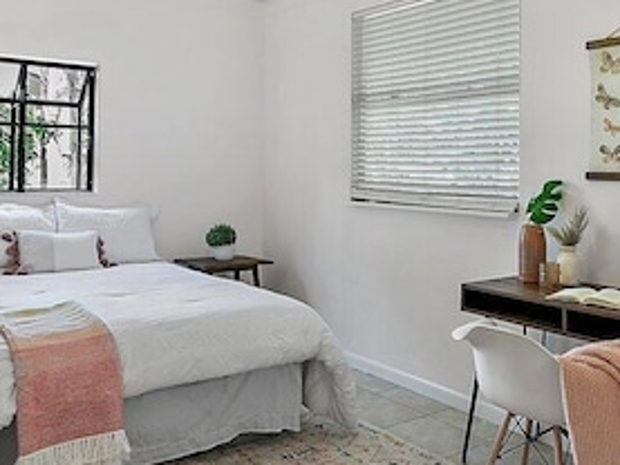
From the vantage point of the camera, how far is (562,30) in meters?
3.13

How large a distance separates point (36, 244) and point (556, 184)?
115 inches

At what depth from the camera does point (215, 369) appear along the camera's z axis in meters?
3.03

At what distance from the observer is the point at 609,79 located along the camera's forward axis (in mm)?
2937

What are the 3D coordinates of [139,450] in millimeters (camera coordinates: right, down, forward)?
(-691, 883, 3003)

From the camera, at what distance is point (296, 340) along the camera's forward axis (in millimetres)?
3254

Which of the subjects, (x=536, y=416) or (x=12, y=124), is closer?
(x=536, y=416)

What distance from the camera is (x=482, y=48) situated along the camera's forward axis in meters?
3.59

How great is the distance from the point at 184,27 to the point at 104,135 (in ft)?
3.24

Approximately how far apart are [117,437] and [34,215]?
6.84 feet

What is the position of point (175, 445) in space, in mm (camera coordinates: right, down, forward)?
(-562, 893, 3092)

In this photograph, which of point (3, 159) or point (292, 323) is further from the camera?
point (3, 159)

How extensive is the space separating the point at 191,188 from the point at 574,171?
2881mm

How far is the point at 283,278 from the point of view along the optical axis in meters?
5.25

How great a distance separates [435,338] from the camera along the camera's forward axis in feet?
12.9

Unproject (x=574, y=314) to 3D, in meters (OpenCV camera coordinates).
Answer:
(1.02, 0.31, 2.68)

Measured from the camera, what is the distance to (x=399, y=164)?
417 cm

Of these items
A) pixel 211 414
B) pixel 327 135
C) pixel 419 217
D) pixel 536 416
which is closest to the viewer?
pixel 536 416

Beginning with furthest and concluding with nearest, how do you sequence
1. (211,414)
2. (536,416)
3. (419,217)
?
(419,217), (211,414), (536,416)

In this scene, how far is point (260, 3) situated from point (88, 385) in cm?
353

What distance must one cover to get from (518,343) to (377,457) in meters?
1.09

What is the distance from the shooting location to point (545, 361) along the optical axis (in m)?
2.31
